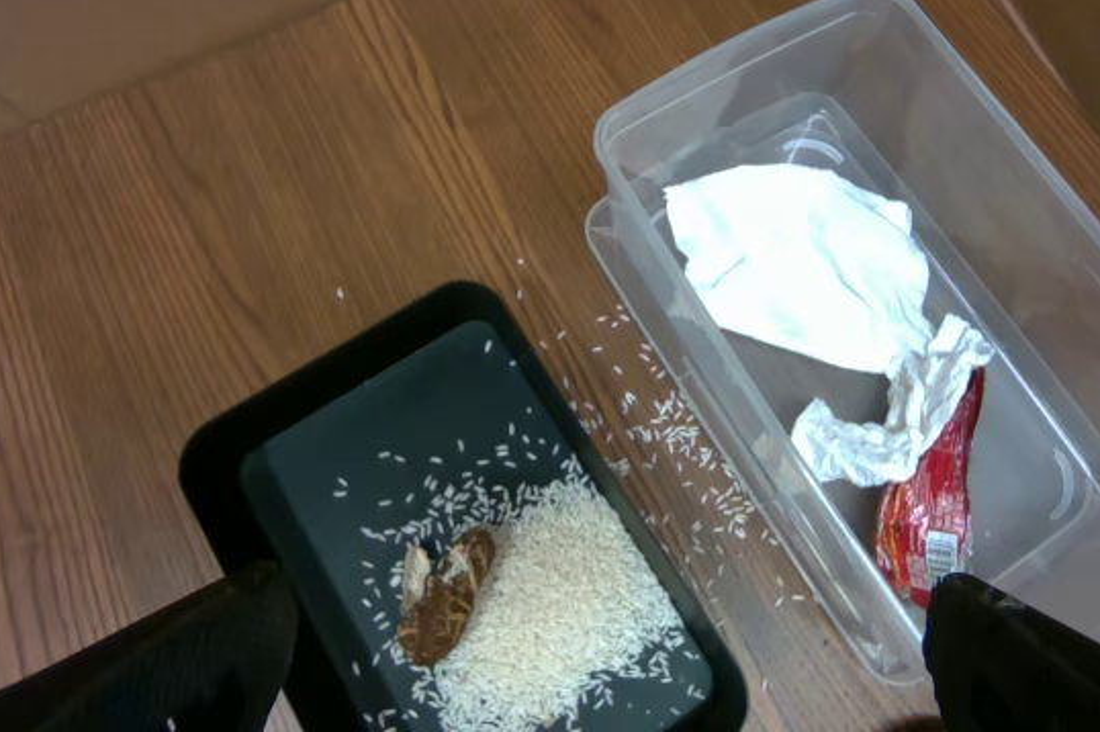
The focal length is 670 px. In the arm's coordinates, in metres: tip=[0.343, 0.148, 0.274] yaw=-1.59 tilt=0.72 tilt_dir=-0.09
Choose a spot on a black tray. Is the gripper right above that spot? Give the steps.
Black tray: at (409, 391)
Where the gripper would land: (582, 559)
Offset right in the picture: about -0.102 m
Offset up in the picture: about 0.093 m
Picture right, in the arm's axes = (cos(yaw), sin(yaw)) = (cos(-1.59), sin(-1.59)) = (-0.019, -1.000)
Picture up, in the arm's axes = (-sin(yaw), cos(yaw)) = (1.000, -0.019)
Move = offset right * picture right + offset up * picture up = -0.102 * (-0.019, -1.000) + 0.093 * (1.000, -0.019) = (0.095, 0.100) m
New position = tip + move = (0.343, 0.148) + (0.095, 0.100) = (0.438, 0.248) m
Distance to move = sqrt(0.095^2 + 0.100^2) = 0.138 m
Lined up (within 0.02 m)? 0.138 >= 0.02, so no
